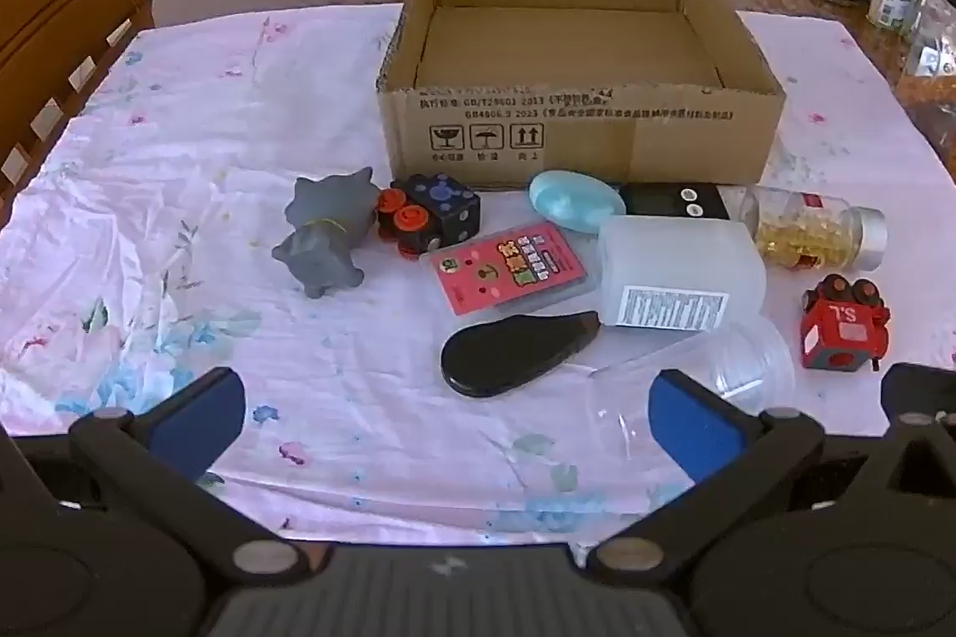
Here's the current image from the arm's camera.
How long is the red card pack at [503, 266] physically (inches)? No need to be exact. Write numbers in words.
three inches
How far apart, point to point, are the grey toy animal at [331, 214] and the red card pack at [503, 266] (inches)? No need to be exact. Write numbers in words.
four inches
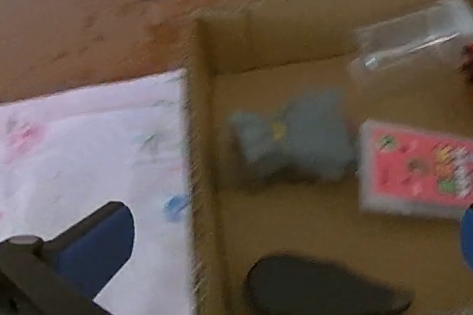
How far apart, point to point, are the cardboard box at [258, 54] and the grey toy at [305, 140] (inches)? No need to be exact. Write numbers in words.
four inches
